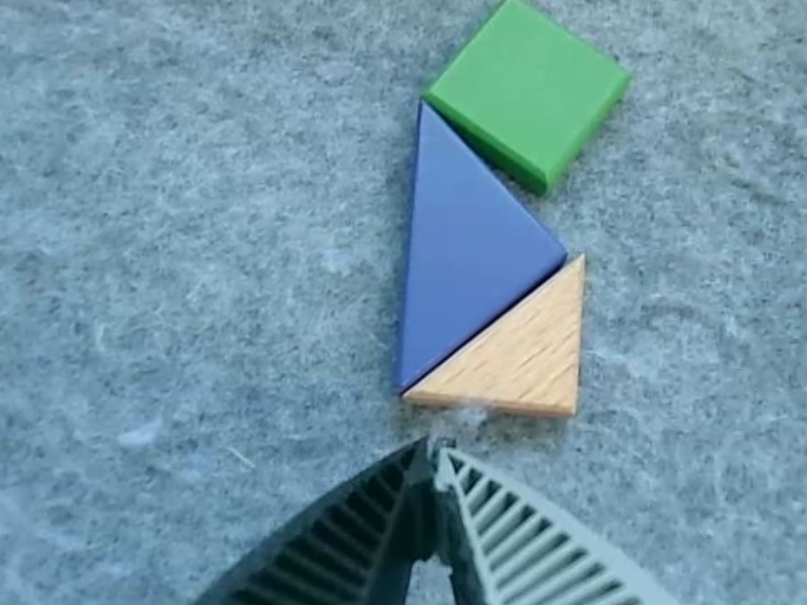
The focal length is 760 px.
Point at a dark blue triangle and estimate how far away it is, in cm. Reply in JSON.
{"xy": [462, 257], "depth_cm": 15.9}
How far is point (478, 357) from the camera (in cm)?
15.3
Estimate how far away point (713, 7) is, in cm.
18.5
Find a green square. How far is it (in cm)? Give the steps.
Position in the image: (527, 87)
Endpoints: (465, 45), (588, 139)
Span in the image = sqrt((588 - 465)^2 + (139 - 45)^2) = 155 px
Actual span ≈ 3.4 cm
Distance from the camera = focal length * actual span / span in the image = 760 * 3.4 / 155 = 16.7 cm
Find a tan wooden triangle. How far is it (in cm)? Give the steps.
Position in the image: (524, 359)
Endpoints: (492, 325), (564, 416)
Span in the image = sqrt((564 - 492)^2 + (416 - 325)^2) = 116 px
Actual span ≈ 2.3 cm
Distance from the camera = focal length * actual span / span in the image = 760 * 2.3 / 116 = 15.1 cm
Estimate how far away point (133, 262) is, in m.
0.155
